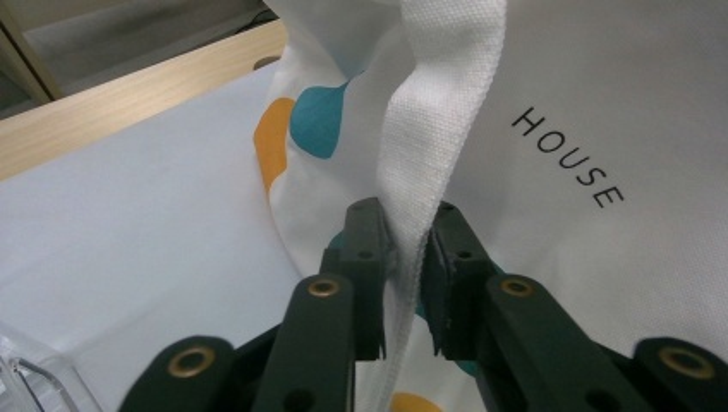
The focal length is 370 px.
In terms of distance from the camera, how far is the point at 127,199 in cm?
26.0

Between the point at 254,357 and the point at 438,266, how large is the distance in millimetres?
41

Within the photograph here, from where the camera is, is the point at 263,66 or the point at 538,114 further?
the point at 263,66

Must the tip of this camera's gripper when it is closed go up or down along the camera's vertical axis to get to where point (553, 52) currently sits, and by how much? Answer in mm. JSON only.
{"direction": "up", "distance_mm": 48}

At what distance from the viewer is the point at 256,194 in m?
0.273

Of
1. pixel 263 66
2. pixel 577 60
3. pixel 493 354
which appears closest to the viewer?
pixel 493 354

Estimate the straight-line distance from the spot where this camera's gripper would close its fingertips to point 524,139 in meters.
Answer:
0.050

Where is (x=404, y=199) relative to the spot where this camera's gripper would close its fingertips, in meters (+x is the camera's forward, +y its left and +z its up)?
(-0.018, -0.001, 0.009)

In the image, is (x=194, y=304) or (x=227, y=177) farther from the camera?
(x=227, y=177)

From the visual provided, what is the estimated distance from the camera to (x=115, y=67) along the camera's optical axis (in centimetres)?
142.4

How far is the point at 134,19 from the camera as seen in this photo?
1.627m

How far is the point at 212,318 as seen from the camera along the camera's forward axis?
0.710ft

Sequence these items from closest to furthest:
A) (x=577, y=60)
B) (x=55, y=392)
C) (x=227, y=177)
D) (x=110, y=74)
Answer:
(x=577, y=60) → (x=55, y=392) → (x=227, y=177) → (x=110, y=74)

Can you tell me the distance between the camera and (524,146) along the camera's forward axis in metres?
0.119

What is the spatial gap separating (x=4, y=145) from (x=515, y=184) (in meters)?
0.390

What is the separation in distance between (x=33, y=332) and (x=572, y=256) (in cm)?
27.0

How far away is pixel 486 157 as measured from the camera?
0.430 feet

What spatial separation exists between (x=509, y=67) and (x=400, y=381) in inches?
6.07

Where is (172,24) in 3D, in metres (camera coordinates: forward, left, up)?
(1.645, 0.853, 0.807)

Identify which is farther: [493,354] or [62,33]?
[62,33]

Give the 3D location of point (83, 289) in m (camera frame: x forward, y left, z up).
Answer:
(0.219, 0.166, -0.049)

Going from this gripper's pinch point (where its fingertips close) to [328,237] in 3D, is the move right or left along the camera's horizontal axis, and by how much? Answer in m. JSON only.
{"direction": "left", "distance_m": 0.029}

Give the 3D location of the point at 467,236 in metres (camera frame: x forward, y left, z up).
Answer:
(0.085, -0.024, -0.007)

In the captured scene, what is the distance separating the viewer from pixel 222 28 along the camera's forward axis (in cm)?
168.6

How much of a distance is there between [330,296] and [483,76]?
5.7cm

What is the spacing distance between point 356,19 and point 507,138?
0.277 feet

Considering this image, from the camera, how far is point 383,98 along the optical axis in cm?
14.4
